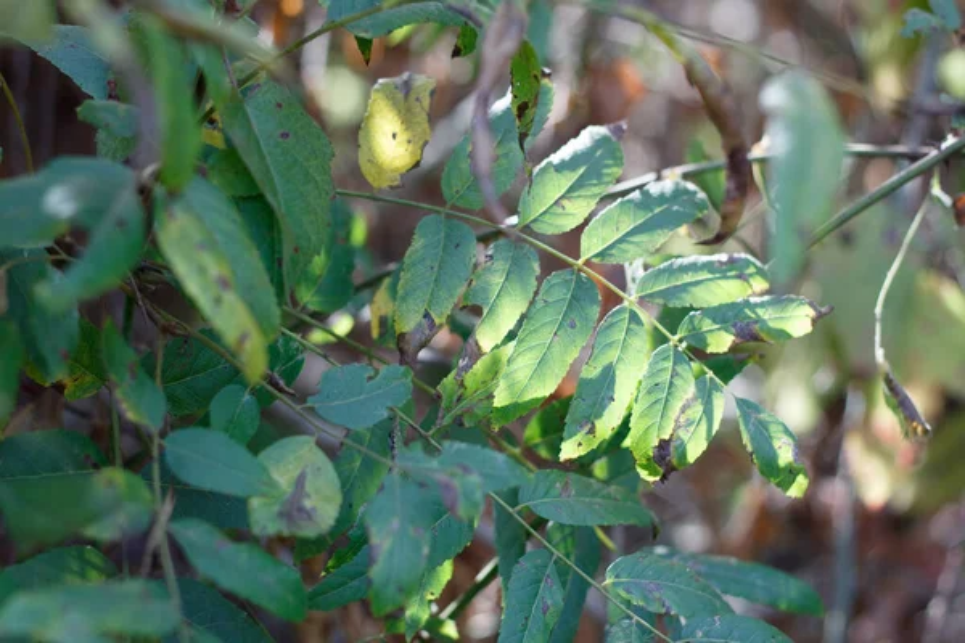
### Depth of the yellow leaf at (394,129) from the viewer? Give it in cm.
42.7 cm

### depth of the small green leaflet at (607,381)
Give it in cm.
40.2 cm

### what is distance between point (5,351) and the green leaf at (287,176)
Give it in cm.
8.9 cm

### How far off is the green leaf at (287,176) from whoever took this picture? Give it in cm.
38.2 cm

### Depth of point (795,121) from the viewer? Give it in cm.
30.4 cm

### what's the gap in depth from point (5,351) to point (364,468)
Give it in cm.
7.0 cm

### depth from camera for point (187,212)
Give it in cm.
31.7 cm

